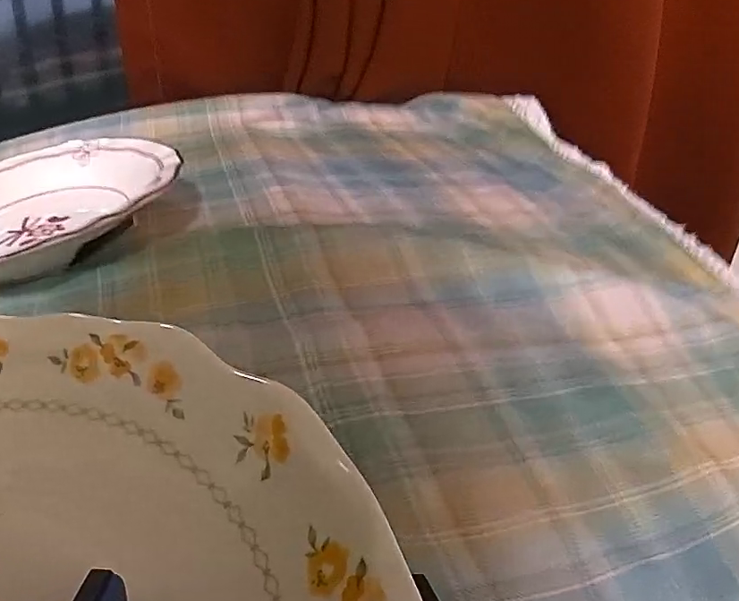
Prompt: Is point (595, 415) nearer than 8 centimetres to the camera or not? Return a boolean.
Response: False

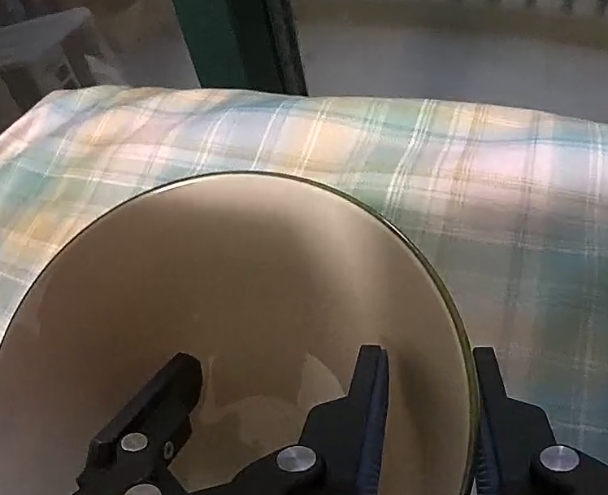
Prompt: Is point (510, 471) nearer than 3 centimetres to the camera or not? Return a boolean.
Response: False

